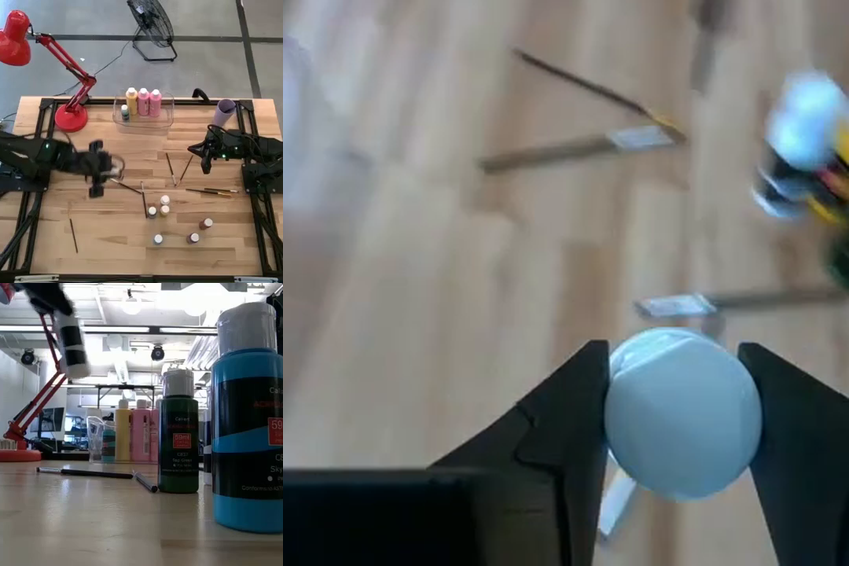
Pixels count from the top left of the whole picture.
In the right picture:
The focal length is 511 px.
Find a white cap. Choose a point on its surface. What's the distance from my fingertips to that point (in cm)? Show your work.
Where the fingertips would meet: pixel (676, 376), depth ≈ 11.0 cm
White cap: pixel (674, 377), depth ≈ 8.6 cm
Forward = object depth - fingertip depth = 8.6 - 11.0 = -2.4 cm
Right of the fingertips ≈ -0.2 cm
Down from the fingertips ≈ -0.4 cm
Straight-line distance = sqrt(forward^2 + right^2 + down^2) = sqrt((-2.4)^2 + (-0.2)^2 + (-0.4)^2) = 2.4 cm
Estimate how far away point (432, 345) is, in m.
0.334
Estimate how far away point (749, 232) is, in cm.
34.9
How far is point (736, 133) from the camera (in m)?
0.381
